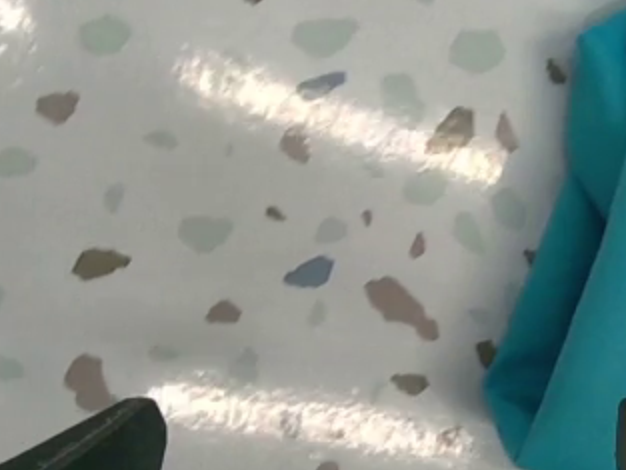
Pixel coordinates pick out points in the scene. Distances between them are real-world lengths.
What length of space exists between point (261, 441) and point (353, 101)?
11.1 cm

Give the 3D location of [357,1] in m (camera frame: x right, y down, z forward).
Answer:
(0.014, -0.072, 0.245)

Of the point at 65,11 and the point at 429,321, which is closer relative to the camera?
the point at 65,11

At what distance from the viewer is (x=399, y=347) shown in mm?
258

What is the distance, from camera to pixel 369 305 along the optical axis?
254 mm

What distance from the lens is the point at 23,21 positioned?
0.738 ft

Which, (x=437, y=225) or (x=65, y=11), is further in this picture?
(x=437, y=225)

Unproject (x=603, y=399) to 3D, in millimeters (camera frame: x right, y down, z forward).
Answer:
(87, 49, 224)

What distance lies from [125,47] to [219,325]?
0.276ft

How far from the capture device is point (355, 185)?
0.818 feet

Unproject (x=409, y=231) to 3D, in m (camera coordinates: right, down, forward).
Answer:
(0.032, -0.001, 0.255)

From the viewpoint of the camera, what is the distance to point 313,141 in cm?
24.5

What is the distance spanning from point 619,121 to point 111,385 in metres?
0.18

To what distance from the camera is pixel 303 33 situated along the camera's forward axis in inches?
9.52

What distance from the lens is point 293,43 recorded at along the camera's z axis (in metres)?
0.24

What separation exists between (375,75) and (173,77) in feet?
0.20

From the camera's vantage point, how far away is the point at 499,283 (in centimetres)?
26.4

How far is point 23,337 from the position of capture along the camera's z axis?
231mm

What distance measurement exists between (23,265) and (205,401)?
6.5cm

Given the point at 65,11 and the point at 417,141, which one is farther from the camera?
the point at 417,141

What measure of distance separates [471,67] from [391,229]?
5.9cm
